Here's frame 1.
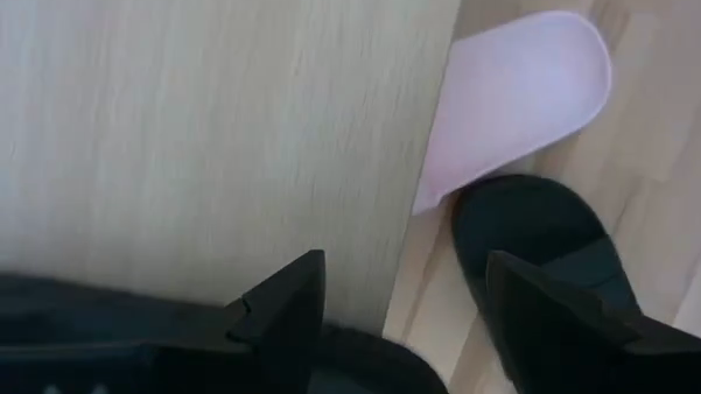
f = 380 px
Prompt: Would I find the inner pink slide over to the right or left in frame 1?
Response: Right

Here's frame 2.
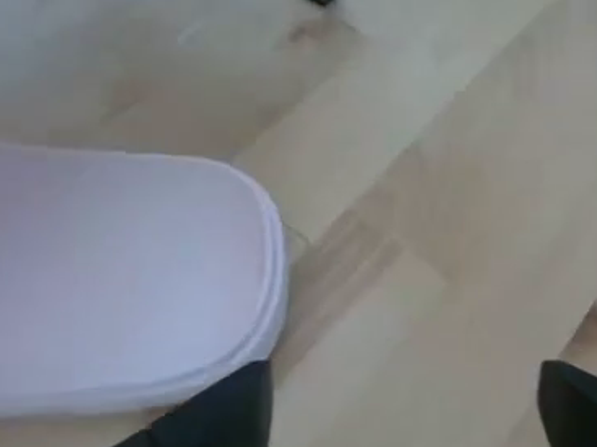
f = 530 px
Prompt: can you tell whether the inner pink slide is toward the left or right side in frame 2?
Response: Left

